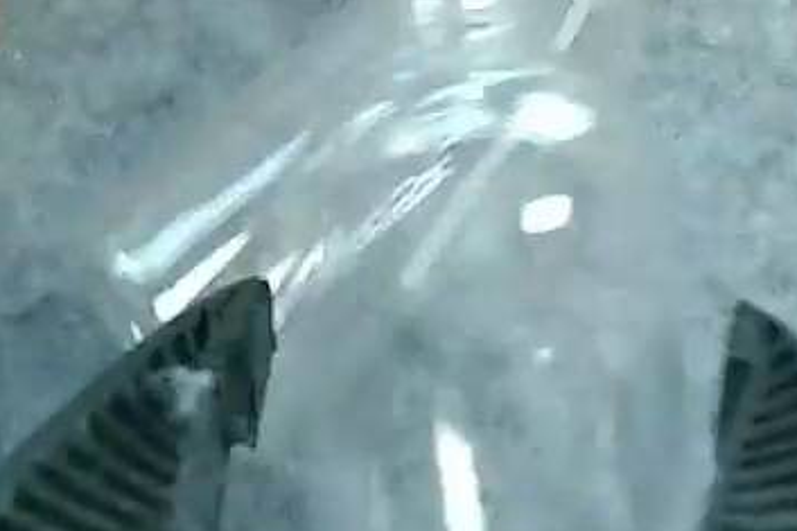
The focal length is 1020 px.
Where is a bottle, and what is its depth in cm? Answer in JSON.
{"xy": [475, 477], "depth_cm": 15.3}
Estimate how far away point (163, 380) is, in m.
0.10
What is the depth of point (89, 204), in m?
0.17
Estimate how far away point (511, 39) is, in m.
0.19
